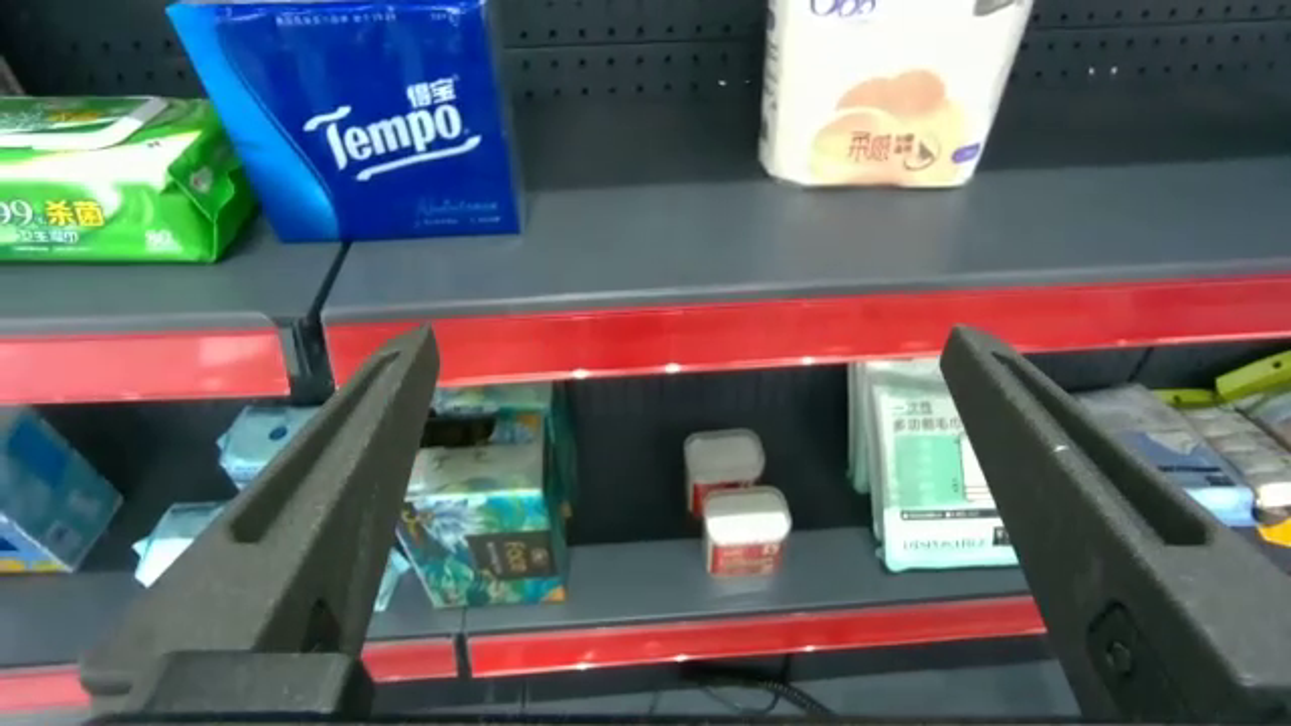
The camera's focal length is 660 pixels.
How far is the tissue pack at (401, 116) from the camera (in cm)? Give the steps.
True size: about 16.7 cm
Edge pixels: (225, 121), (508, 114)
Size in the image = sqrt((508 - 225)^2 + (121 - 114)^2) = 283 px
Distance from the camera = focal length * true size / size in the image = 660 * 16.7 / 283 = 38.9 cm
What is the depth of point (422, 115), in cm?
38.3
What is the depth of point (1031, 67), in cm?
61.4
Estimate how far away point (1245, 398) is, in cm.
86.0
